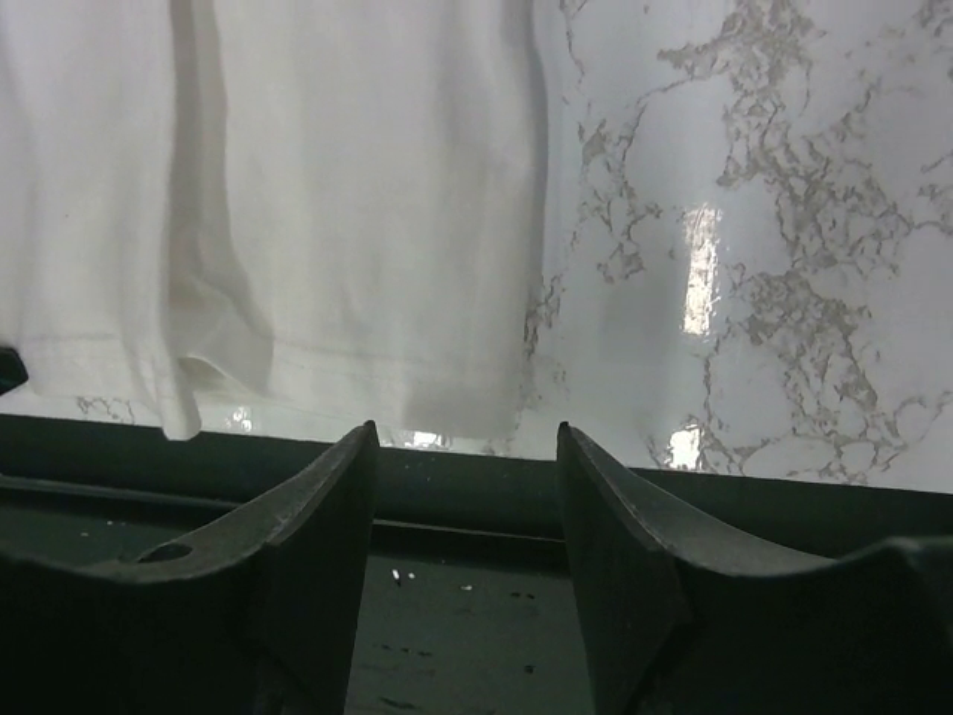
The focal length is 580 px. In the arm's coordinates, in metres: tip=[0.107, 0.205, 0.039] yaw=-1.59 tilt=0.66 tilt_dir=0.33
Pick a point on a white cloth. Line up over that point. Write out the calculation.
White cloth: pixel (273, 200)
Spot straight below the gripper: (493, 402)
Gap right in the picture ≈ -0.067 m
Gap up in the picture ≈ 0.060 m
Picture right, in the arm's axes = (cos(yaw), sin(yaw)) = (cos(-1.59), sin(-1.59)) = (-0.019, -1.000)
Picture up, in the arm's axes = (-sin(yaw), cos(yaw)) = (1.000, -0.019)
Move = gap right × picture right + gap up × picture up = -0.067 × (-0.019, -1.000) + 0.060 × (1.000, -0.019) = (0.061, 0.066) m
New position = tip + move = (0.107, 0.205) + (0.061, 0.066) = (0.168, 0.271) m
Length of the move = √(0.061² + 0.066²) = 0.090 m
Lined up before the move (within 0.02 m)? 0.090 ≥ 0.02, so no
